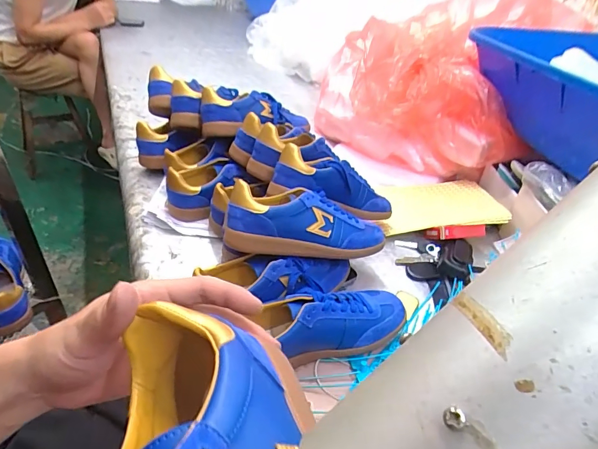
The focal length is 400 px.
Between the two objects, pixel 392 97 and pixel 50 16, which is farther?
pixel 50 16

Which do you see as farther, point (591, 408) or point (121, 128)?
point (121, 128)

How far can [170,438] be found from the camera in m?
0.163

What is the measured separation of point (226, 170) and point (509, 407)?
668 millimetres

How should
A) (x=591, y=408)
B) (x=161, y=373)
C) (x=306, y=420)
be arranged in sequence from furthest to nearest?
(x=161, y=373) > (x=306, y=420) > (x=591, y=408)

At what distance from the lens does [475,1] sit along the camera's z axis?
1.149 metres

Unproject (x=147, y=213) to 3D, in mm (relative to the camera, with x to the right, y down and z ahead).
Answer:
(-266, -20, 705)

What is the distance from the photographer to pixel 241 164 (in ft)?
2.364

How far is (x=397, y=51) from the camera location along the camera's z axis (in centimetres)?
81.2

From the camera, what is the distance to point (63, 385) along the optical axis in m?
0.249

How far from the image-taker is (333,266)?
0.580 meters

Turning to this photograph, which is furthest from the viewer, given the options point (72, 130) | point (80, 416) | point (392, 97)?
point (72, 130)

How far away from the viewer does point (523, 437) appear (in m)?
0.086

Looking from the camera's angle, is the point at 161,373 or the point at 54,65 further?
the point at 54,65

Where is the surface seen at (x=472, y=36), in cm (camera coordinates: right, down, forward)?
(37.4, -40.6, 86.6)

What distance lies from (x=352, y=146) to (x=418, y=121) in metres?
0.185

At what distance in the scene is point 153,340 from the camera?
0.228 m

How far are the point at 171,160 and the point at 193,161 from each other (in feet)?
0.185

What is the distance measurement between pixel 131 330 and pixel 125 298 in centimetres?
2.6

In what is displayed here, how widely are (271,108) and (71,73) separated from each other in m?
1.368

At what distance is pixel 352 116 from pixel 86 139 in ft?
6.092

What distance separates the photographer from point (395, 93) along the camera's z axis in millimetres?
825

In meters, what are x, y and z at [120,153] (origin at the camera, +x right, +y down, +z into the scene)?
(-0.408, -0.162, 0.916)
